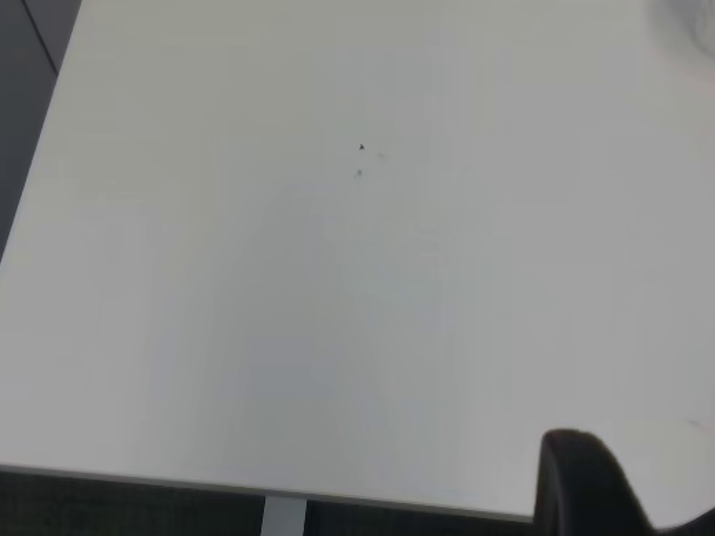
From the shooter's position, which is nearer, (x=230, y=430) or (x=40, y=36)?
(x=230, y=430)

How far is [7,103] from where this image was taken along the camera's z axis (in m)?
1.048

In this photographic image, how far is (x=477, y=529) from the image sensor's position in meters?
1.304

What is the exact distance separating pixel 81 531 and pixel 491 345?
1.027m

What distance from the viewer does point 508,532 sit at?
130.2 cm

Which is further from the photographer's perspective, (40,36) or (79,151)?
(40,36)

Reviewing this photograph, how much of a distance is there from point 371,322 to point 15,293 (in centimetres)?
22.2

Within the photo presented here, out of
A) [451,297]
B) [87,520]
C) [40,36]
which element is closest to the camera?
[451,297]

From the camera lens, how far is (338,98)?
589 millimetres

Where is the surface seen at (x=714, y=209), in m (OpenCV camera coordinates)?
(0.226, -0.037, 0.544)

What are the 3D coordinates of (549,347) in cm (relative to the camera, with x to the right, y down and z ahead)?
(11.4, 4.7, 50.2)

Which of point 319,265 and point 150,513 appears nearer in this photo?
point 319,265

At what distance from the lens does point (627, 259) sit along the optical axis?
20.80 inches

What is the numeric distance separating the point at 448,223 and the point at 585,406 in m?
0.142

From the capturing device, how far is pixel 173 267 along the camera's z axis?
1.739 feet

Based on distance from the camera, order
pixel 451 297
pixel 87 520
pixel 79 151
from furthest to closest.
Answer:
pixel 87 520, pixel 79 151, pixel 451 297

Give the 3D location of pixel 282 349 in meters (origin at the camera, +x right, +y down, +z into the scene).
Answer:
(-0.045, 0.049, 0.503)

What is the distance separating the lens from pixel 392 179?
558 mm

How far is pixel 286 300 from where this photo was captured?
51.9 centimetres

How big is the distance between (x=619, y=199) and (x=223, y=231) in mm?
255

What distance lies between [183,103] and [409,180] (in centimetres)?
16.7

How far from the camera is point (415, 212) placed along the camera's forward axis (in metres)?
0.546

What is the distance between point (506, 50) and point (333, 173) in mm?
159
